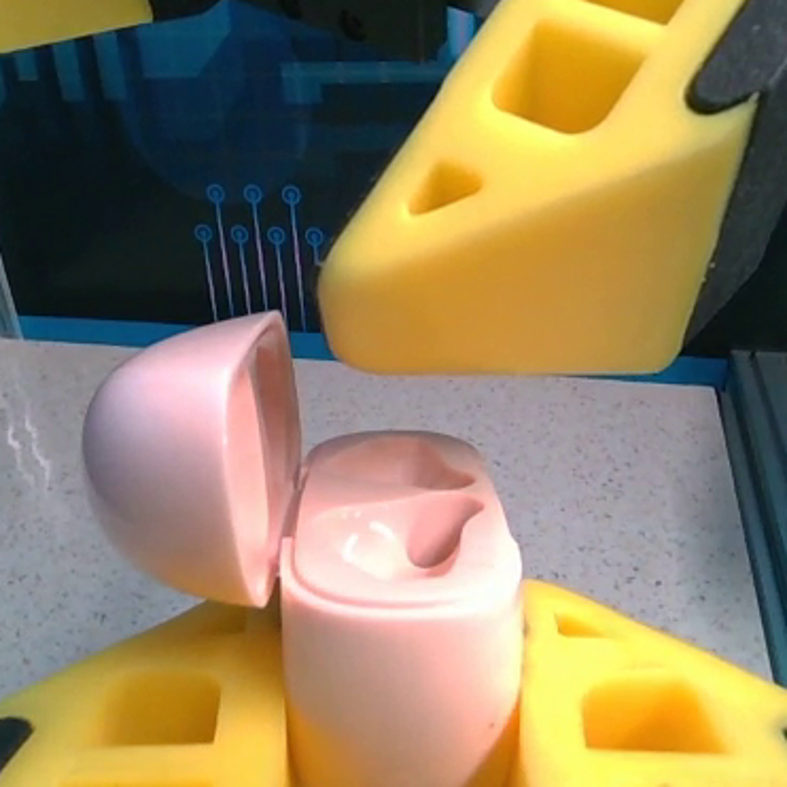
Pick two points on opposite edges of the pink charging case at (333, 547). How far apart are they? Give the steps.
Actual span: about 4.5 cm
Edges: (175, 338), (505, 775)
Span in the image = sqrt((505 - 175)^2 + (775 - 338)^2) = 548 px
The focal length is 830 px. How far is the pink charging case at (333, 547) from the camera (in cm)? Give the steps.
Depth = focal length * actual span / span in the image = 830 * 4.5 / 548 = 6.8 cm
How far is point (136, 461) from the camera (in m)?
0.064
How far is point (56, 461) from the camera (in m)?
0.607
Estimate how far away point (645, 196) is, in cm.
6.8
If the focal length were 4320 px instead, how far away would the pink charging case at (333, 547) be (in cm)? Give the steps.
Depth = focal length * actual span / span in the image = 4320 * 4.5 / 548 = 35.5 cm
